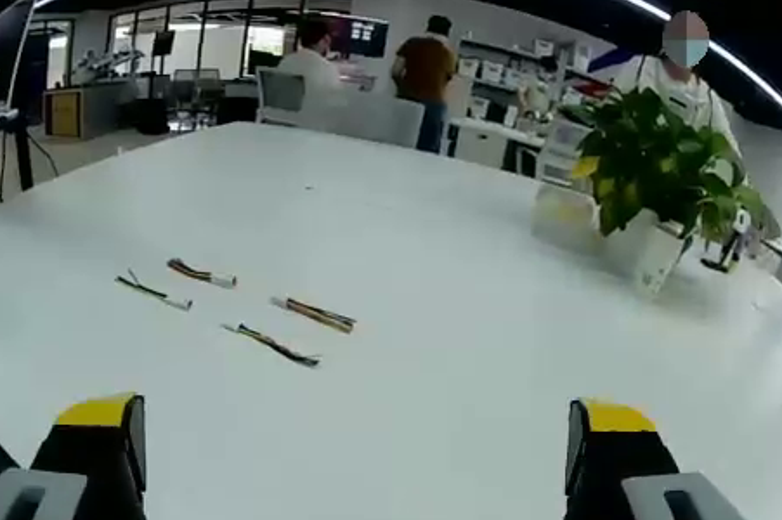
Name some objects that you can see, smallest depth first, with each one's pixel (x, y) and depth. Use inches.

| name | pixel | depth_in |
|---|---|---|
| short wire bundle | [342, 323] | 12.8 |
| office chair | [344, 111] | 47.9 |
| office chair | [281, 96] | 89.5 |
| black computer monitor | [351, 35] | 115.2 |
| black computer monitor | [163, 40] | 149.0 |
| office chair | [191, 89] | 185.6 |

